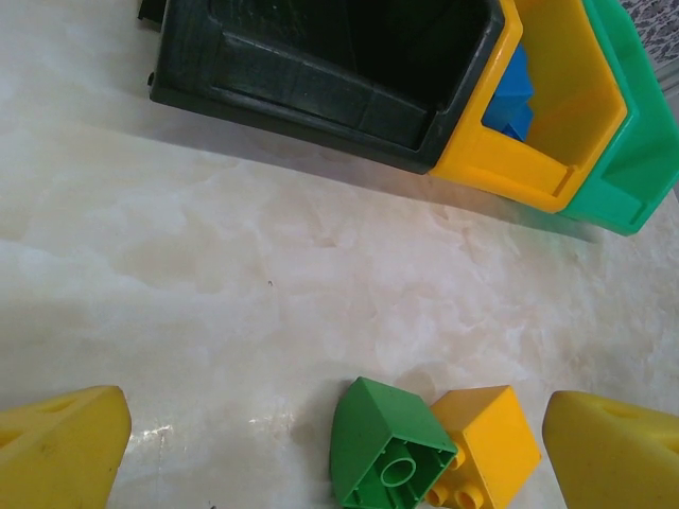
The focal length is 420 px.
<question>Is it true that the yellow lego at 484,421 is anywhere but the right half of the image?</question>
<answer>No.</answer>
<question>Would the yellow-orange bin at 578,108 survive a crop that discards the left half of the image?</question>
<answer>Yes.</answer>
